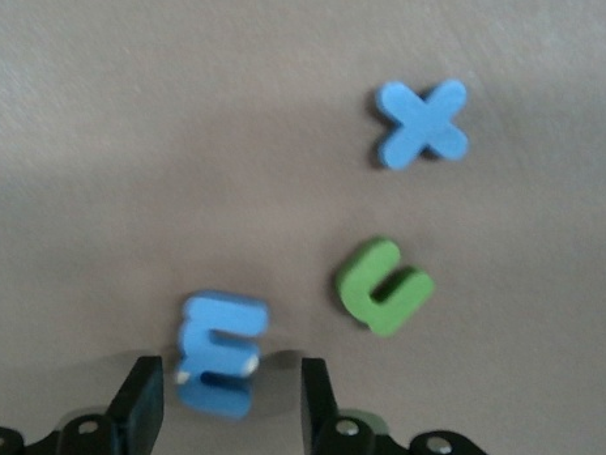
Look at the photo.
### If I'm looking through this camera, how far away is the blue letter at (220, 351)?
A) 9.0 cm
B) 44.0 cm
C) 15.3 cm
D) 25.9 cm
C)

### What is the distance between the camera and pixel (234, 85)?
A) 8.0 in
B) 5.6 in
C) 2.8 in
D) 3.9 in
B)

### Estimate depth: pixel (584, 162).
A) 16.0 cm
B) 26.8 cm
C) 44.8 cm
A)

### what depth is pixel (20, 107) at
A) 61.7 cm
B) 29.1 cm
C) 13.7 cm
C)

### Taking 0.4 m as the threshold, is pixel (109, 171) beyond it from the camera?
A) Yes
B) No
B)

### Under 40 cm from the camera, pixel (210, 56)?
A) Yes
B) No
A)

